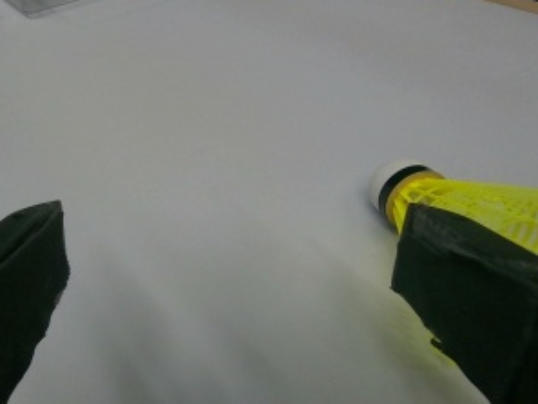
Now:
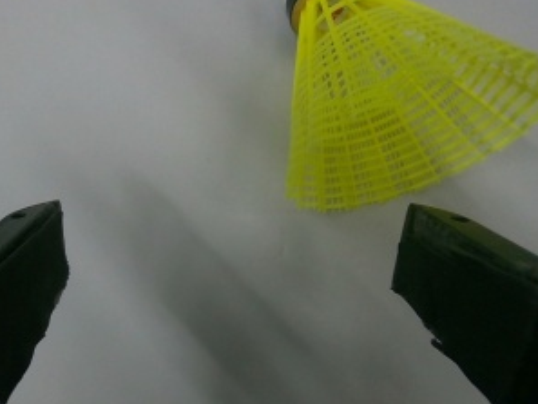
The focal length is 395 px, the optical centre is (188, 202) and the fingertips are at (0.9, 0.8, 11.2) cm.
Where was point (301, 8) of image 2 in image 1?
[392, 205]
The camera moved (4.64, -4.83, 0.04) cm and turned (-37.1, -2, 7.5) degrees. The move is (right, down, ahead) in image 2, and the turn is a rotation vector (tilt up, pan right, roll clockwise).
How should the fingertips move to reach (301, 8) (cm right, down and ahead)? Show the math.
Match in image 1: (392, 205)
Lens distortion: small
With the camera's turn undone = (392, 205) rotated by (37.1, 2, -7.5) degrees = (449, -136)
Parallax in x = 449 - 301 = 148 px
Pixels from centre = 449 - 188 = 261 px
Depth = (focal length * move right - pixels from centre * move ahead) / parallax = (395 * 4.64 - 261 * 0.04) / 148 = (1832.8 - 10.44) / 148 = 1822.36 / 148 = 12.3 cm
Right of the camera = (x - centre x) * depth / focal length = (301 - 188) * 12.3 / 395 = 3.5 cm
Down from the camera = (y - centre y) * depth / focal length = (8 - 202) * 12.3 / 395 = -6.0 cm
Offset = (right, down, depth) - fingertips = (3.5, -6.0, 12.3) - (0.9, 0.8, 11.2) = (2.6, -6.8, 1.1) cm
Would closing now pinch that exact spot? no
